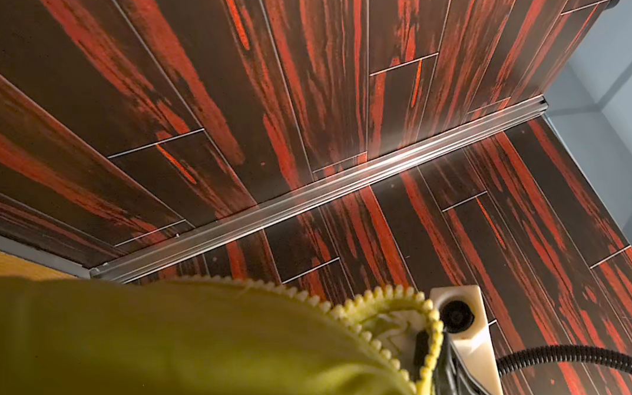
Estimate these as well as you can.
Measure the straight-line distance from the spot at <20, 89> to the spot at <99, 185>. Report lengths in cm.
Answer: 18.0 centimetres
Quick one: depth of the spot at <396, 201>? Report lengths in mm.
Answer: 803 millimetres
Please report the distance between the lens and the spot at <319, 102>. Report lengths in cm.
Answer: 58.2 centimetres
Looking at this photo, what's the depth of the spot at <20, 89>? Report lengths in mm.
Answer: 434 millimetres
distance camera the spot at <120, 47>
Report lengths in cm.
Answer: 41.9 centimetres
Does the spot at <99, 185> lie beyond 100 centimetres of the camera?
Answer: no
